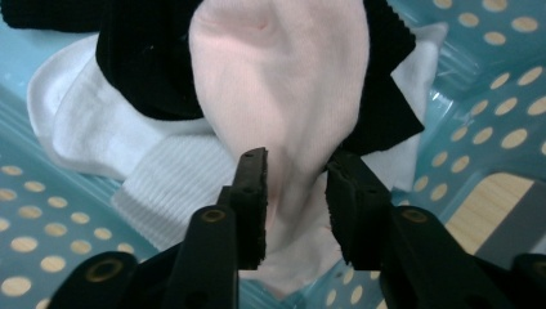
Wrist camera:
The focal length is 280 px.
further back: pixel (385, 57) or pixel (478, 110) - pixel (478, 110)
estimated depth of pixel (70, 58) - 154 mm
range to pixel (420, 193) - 134 mm
sensor-to-pixel (183, 98) distance - 130 mm
range to pixel (179, 71) - 134 mm
distance from camera to pixel (186, 157) - 153 mm
